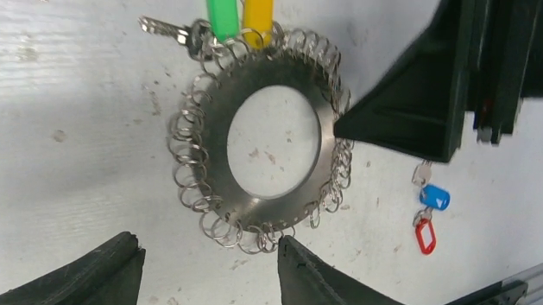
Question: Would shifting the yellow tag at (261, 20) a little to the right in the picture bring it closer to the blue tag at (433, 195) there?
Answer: yes

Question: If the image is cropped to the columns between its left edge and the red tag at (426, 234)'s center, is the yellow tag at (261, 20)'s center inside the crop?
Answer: yes

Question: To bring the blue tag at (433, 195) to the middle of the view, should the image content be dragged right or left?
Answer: left

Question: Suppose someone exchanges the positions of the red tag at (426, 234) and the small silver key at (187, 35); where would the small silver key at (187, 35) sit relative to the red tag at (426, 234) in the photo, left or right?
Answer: right

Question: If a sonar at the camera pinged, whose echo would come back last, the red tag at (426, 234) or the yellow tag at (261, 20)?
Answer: the red tag

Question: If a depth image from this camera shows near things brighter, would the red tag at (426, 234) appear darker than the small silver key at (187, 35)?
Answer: yes

